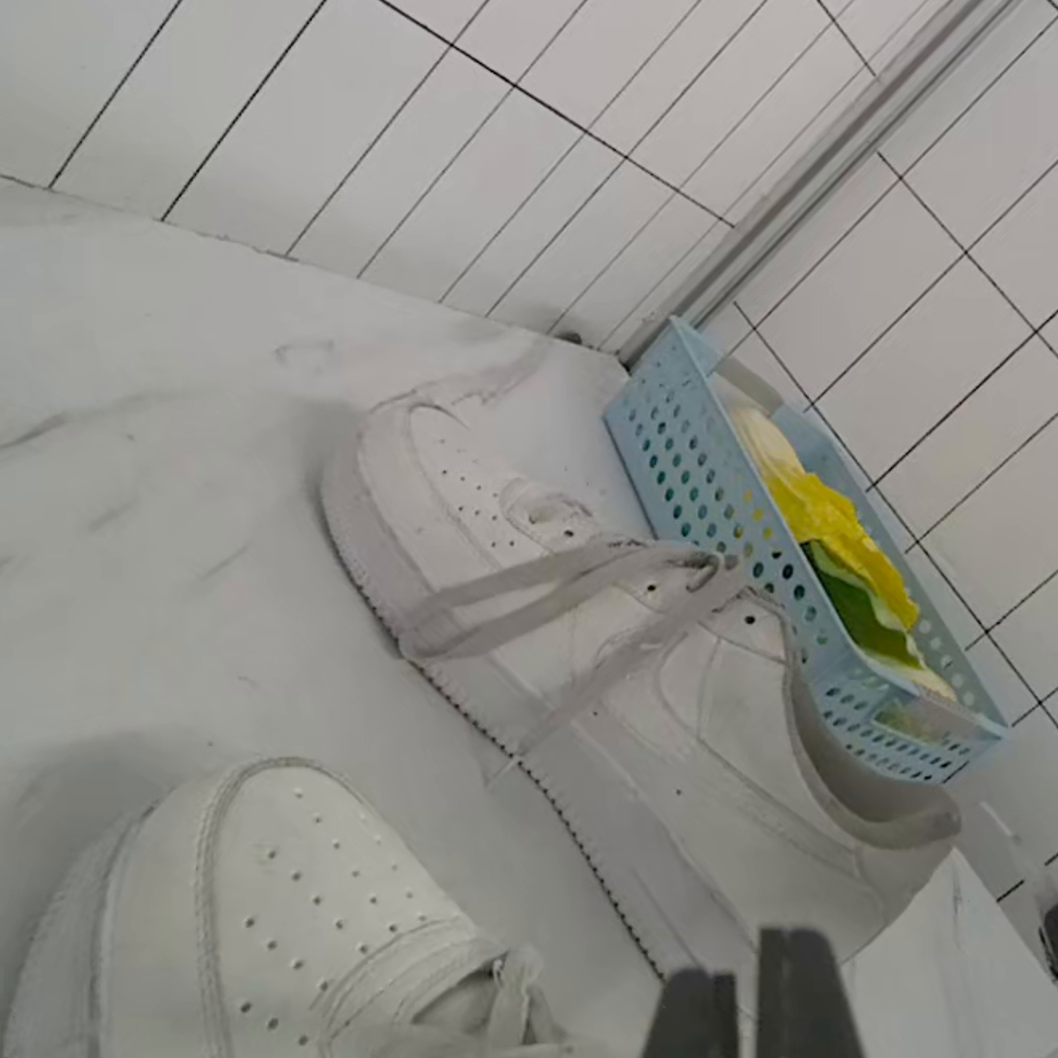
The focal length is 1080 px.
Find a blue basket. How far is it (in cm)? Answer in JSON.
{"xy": [917, 738], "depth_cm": 62.6}
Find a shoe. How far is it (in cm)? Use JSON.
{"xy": [606, 652], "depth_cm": 39.3}
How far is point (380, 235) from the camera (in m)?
0.617
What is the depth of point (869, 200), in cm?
84.3
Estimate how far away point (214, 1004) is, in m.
0.220
